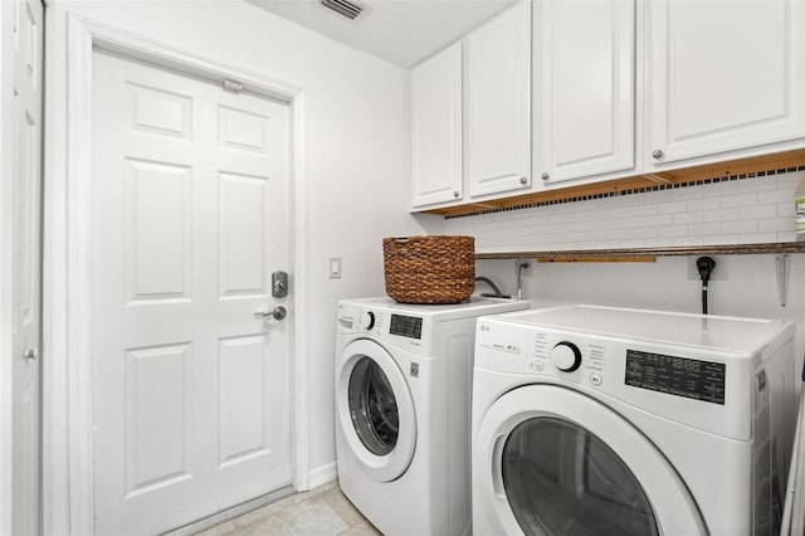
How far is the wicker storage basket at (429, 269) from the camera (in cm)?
165.3
